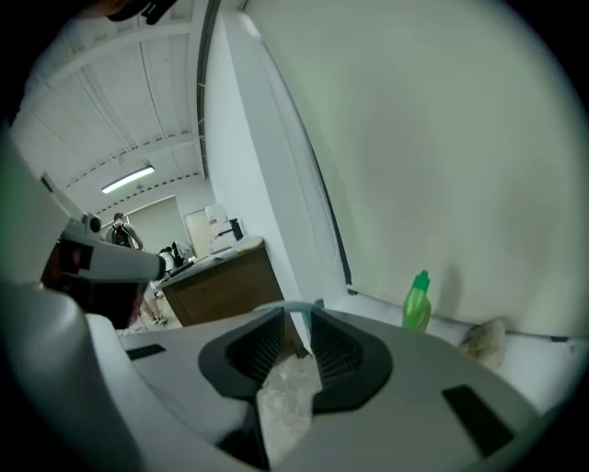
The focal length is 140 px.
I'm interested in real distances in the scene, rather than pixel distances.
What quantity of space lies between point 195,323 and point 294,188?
2.281 ft

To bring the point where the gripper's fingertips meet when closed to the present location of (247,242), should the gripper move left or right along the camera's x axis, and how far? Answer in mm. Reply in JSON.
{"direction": "left", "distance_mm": 207}

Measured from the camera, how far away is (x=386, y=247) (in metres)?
0.359

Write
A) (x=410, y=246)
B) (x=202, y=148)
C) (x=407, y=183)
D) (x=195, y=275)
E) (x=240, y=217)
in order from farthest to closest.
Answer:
(x=202, y=148), (x=240, y=217), (x=195, y=275), (x=410, y=246), (x=407, y=183)

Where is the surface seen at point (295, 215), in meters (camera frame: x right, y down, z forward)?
(-0.001, -0.066, 0.454)

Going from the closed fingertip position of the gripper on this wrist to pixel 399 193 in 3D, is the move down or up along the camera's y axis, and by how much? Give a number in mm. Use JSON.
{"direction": "up", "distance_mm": 153}

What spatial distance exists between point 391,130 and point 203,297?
0.833 meters

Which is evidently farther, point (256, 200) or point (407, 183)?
point (256, 200)

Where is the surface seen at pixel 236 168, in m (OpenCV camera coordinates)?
(-0.311, -0.347, 0.643)

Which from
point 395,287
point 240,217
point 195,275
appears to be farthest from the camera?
point 240,217

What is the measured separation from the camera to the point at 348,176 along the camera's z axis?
38.3 cm

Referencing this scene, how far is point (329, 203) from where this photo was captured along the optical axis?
19.71 inches

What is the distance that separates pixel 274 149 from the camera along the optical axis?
1.365 ft

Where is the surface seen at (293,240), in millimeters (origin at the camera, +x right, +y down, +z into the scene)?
(-10, 16, 448)

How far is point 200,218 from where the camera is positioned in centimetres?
345.2

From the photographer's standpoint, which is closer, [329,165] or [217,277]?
[329,165]

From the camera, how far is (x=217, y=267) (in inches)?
20.84

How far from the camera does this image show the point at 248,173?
1.647 ft

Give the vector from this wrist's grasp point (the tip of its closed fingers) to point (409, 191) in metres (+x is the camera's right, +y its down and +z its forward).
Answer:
(0.266, -0.153, 0.148)

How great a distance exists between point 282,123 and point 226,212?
1.688m

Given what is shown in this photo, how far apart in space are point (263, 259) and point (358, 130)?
0.606 meters

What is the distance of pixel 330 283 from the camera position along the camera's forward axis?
0.536 metres

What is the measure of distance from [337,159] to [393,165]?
0.176 m

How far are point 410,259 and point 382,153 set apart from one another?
10.99 inches

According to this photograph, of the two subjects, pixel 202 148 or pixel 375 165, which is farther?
pixel 202 148

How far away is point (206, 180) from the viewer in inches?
148.40

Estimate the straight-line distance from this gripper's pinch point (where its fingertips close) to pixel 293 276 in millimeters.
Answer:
356
